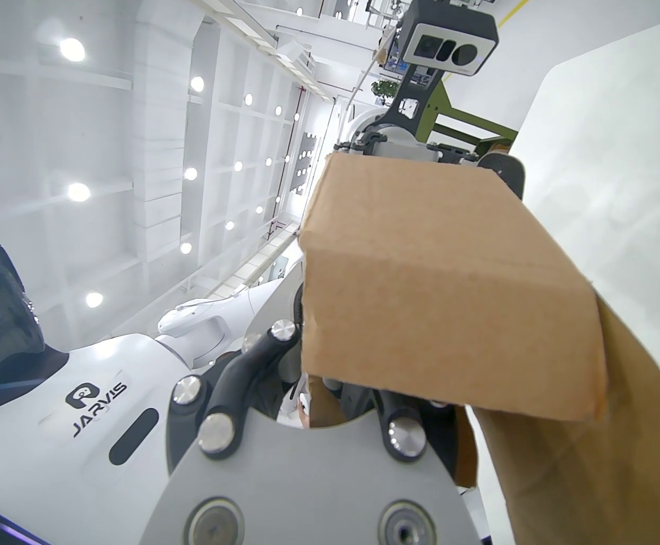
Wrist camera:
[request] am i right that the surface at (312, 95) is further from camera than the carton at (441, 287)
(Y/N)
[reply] Y
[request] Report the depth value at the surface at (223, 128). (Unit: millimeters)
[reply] 4254 millimeters
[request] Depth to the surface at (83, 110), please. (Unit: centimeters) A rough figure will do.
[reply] 254 centimeters
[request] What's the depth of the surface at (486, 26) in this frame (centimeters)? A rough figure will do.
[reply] 16 centimeters
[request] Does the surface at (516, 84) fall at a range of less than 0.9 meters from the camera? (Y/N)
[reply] N
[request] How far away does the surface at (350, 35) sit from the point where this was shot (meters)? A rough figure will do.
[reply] 3.55 meters
